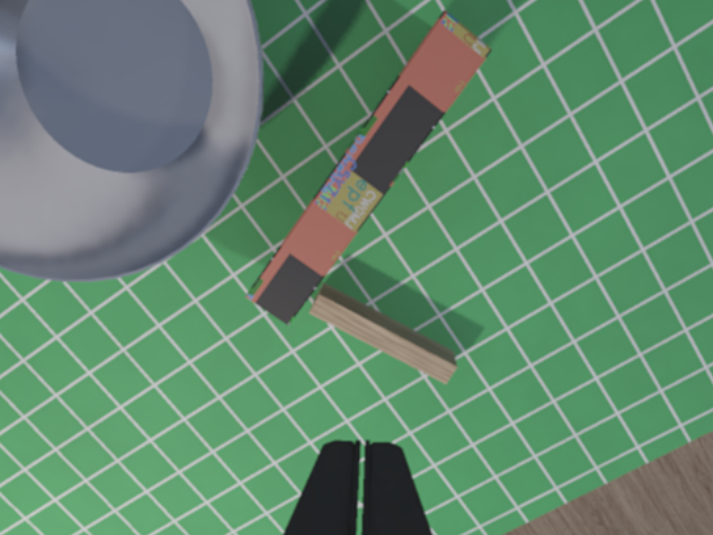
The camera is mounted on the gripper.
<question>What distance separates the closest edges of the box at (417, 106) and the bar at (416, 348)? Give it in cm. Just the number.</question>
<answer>0.6</answer>
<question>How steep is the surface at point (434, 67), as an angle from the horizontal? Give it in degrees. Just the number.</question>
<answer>0</answer>
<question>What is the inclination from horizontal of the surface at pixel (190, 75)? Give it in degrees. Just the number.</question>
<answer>0</answer>
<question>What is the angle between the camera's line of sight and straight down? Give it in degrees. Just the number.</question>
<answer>16</answer>
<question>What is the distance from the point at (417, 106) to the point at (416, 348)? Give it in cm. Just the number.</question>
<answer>12.5</answer>
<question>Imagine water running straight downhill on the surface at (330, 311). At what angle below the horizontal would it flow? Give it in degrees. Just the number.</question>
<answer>1</answer>
